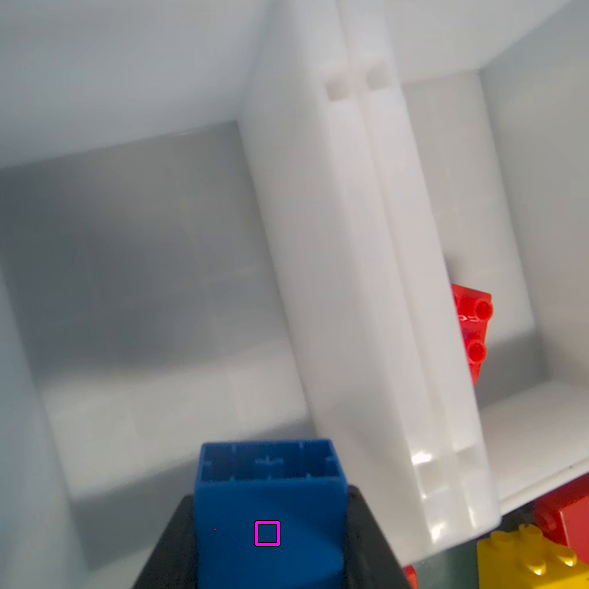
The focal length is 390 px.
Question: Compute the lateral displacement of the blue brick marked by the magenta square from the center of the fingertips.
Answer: right by 0.1 cm

